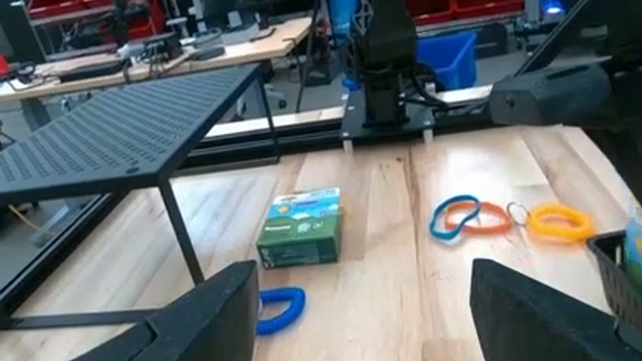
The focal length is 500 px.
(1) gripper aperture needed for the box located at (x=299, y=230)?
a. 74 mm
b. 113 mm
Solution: a
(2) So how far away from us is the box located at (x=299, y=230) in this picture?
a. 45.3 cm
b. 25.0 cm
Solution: a
